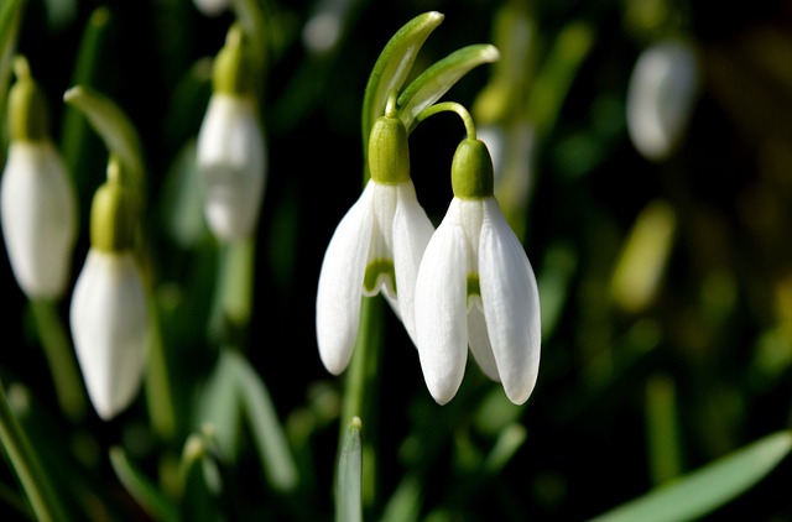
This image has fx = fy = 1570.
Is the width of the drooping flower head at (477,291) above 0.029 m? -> nope
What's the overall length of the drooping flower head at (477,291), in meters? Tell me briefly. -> I'd put the drooping flower head at (477,291) at 0.026 m.
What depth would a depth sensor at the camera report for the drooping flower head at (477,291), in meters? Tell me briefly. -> Its depth is about 0.157 m.
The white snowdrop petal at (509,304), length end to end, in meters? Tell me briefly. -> Somewhere around 0.020 m.
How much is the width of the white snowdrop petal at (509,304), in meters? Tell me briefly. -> That'd be about 0.005 m.
